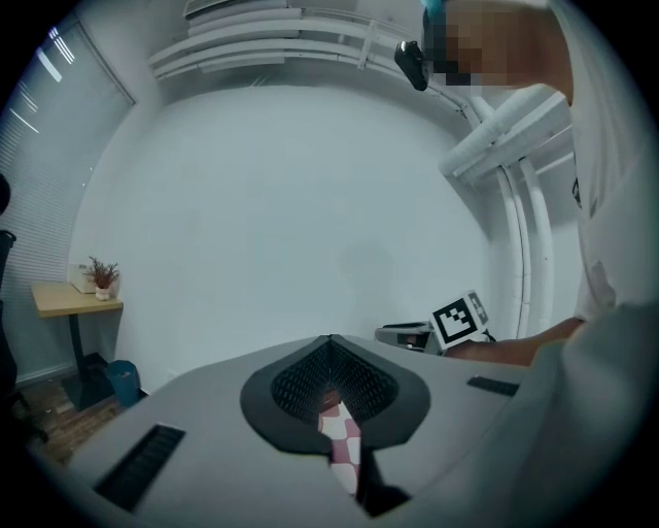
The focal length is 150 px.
Is the spot at 471,249 further back in the scene than the spot at 238,326?
Yes
What depth does the camera see the spot at 352,155 at? Reply in plain English.
Close to 32.3 inches.
What's the depth of the spot at 210,180 in this frame? Reply in plain English.
Its depth is about 27.4 inches.
At what distance from the camera does the spot at 283,206 appear? Reply in plain English.
The camera is 28.9 inches from the spot at 283,206.
